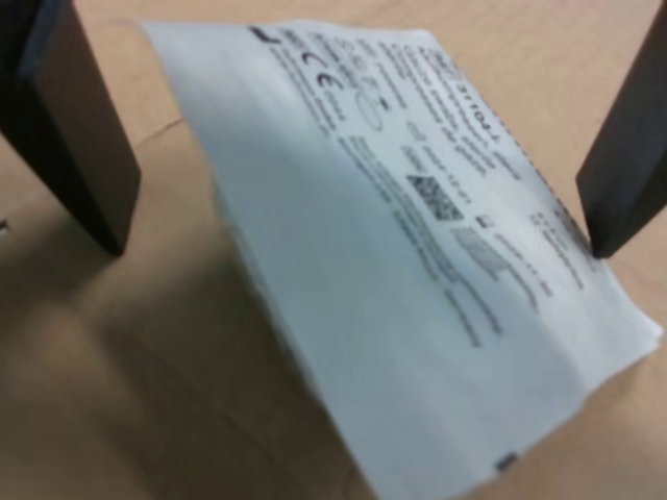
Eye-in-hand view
How far back from the lens is the cotton packet at (417, 251)?
Options: 4.9 cm | 8.1 cm | 13.3 cm
8.1 cm
How far back from the lens is the surface at (282, 476)?
Options: 9.2 cm | 6.4 cm
9.2 cm
How far back from the lens is the surface at (396, 144)?
Options: 19.2 cm | 4.6 cm | 9.4 cm
9.4 cm
